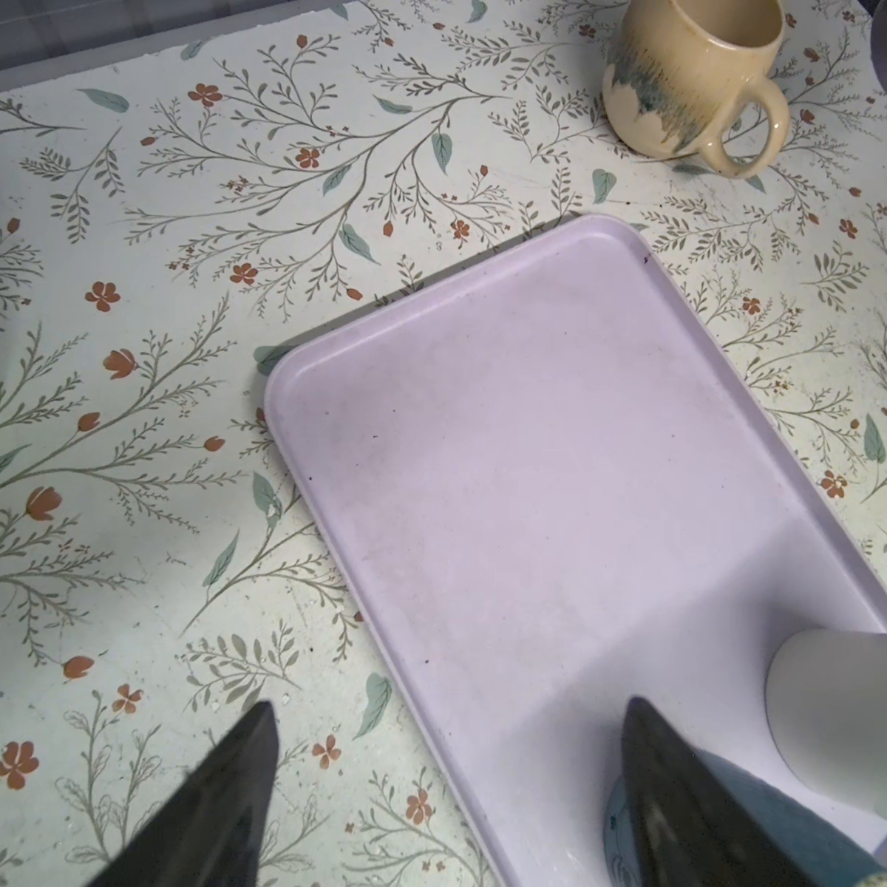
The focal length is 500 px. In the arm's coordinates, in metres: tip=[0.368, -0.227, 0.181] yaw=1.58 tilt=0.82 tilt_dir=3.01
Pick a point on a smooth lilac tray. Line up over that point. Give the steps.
Smooth lilac tray: at (588, 540)
Going straight down, the gripper lands at: (396, 672)
Error right in the image ≈ 0.108 m
Error up in the image ≈ 0.062 m
Image right, in the arm's axes = (cos(yaw), sin(yaw)) = (cos(1.58), sin(1.58)) = (-0.009, 1.000)
Image up, in the arm's axes = (-sin(yaw), cos(yaw)) = (-1.000, -0.009)
Move = error right · image right + error up · image up = 0.108 · (-0.009, 1.000) + 0.062 · (-1.000, -0.009) = (-0.063, 0.107) m
Goal = tip + move = (0.368, -0.227) + (-0.063, 0.107) = (0.305, -0.120) m
Distance to move = √((-0.063)² + 0.107²) = 0.124 m
Already lined up (within 0.02 m)? 0.124 ≥ 0.02, so no
